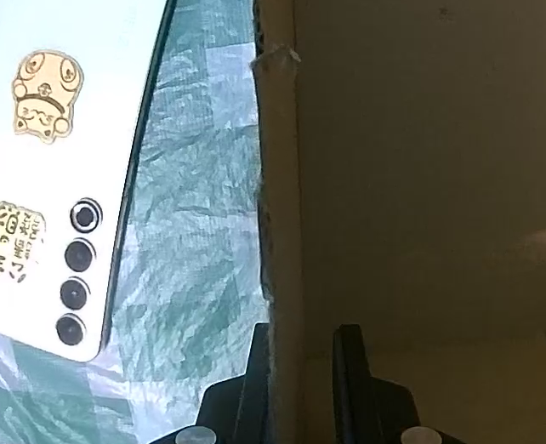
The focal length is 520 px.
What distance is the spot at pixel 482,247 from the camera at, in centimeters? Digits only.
17.7

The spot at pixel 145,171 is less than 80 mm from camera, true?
no

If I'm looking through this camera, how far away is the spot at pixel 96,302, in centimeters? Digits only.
18.4

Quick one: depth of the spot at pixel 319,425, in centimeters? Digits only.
12.7

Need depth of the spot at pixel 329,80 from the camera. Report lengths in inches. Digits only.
6.8

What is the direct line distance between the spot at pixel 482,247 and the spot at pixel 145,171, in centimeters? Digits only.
12.4

